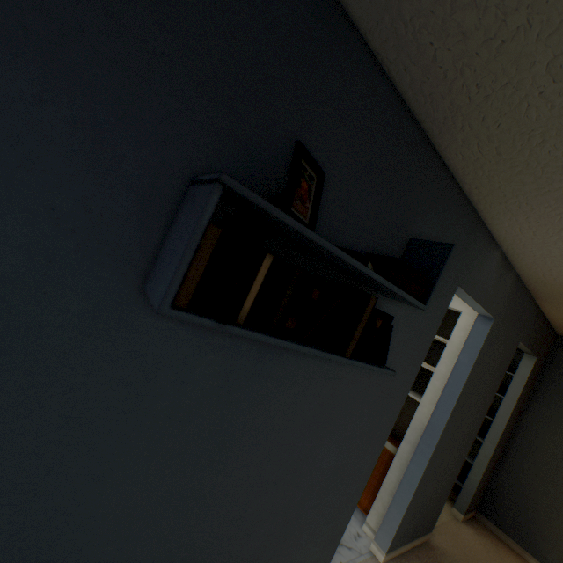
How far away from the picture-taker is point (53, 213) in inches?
23.5

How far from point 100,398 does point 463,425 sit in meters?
2.81

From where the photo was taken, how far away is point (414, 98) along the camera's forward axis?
1038 mm

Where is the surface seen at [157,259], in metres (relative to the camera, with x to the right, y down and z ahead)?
(-0.32, -0.06, 0.72)

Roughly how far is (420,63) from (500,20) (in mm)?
227

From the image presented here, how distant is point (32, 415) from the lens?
0.67 meters

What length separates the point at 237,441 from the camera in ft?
3.44

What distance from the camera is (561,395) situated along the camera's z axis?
333 centimetres

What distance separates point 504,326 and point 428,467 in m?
1.31

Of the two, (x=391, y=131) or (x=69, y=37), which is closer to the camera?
(x=69, y=37)

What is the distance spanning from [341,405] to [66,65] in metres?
1.48

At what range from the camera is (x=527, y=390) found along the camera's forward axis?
3.42 metres

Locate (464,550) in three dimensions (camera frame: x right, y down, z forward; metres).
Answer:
(1.83, 2.68, 2.80)

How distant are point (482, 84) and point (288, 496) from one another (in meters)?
1.78

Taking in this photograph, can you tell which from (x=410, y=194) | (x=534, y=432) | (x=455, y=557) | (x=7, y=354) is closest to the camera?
(x=7, y=354)

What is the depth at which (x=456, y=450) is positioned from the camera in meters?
2.51

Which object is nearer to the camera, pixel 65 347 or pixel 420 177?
pixel 65 347

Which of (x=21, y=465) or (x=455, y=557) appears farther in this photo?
(x=455, y=557)

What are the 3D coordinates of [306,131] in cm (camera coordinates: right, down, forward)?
(8, -47, 88)

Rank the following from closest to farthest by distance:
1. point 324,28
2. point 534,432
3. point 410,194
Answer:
point 324,28 → point 410,194 → point 534,432

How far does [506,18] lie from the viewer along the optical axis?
691 mm

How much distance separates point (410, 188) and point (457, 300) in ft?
5.71

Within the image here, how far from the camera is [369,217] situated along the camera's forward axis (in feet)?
3.71
